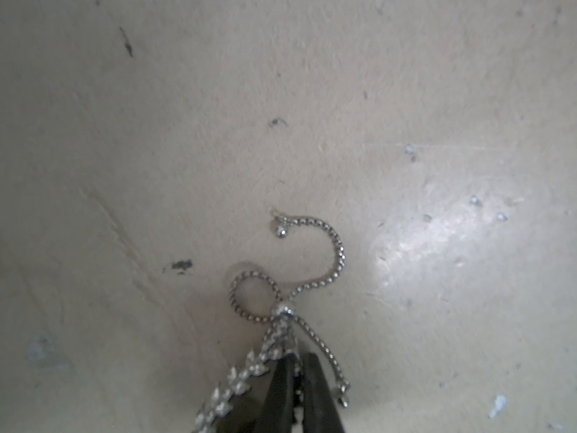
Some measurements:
Query: Please report the distance between the lens and the spot at 283,310.
Result: ~9.1 cm
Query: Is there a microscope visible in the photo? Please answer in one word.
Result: No
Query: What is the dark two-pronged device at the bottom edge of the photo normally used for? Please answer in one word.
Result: Gripping
Query: What is the true 3D distance from the spot at 233,328 to the spot at 335,206?
Result: ~5.3 cm
Query: How far does the spot at 283,310 sit from the spot at 356,159?
Result: ~5.3 cm
Query: How far does the spot at 233,328 lie from the point of view of this shot?
Result: ~9.4 cm
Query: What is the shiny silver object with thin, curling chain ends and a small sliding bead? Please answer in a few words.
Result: An adjustable silver bracelet
